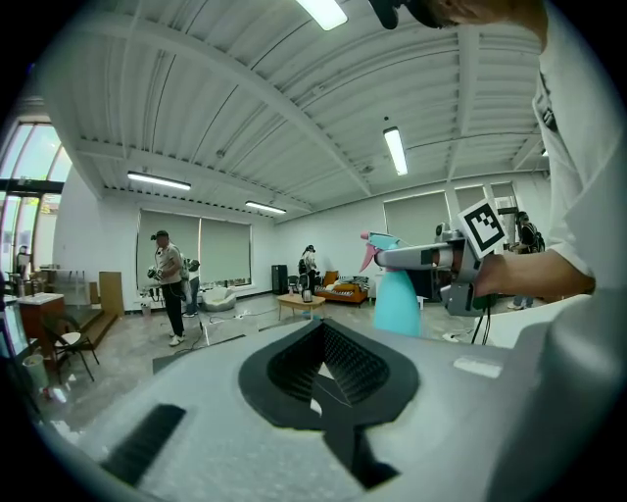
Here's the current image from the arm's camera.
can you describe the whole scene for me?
it's a big, bright room with white walls, a white ribbed ceiling and strip lights, seen through a fisheye lens. a few people are standing around in the background, near things like a low wooden table, an orange sofa and a dark folding chair. up close there's a pale grey surface with a black piece on it, and someone's arm reaches in from the right.

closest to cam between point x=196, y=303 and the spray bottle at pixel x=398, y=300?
spray bottle at pixel x=398, y=300

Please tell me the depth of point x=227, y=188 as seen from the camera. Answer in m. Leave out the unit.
3.16

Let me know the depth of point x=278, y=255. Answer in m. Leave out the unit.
5.56

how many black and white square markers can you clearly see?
just one

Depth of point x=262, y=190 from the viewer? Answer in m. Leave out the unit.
3.25

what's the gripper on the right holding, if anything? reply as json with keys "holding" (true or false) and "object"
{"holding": true, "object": "blue spray bottle with a pink trigger"}

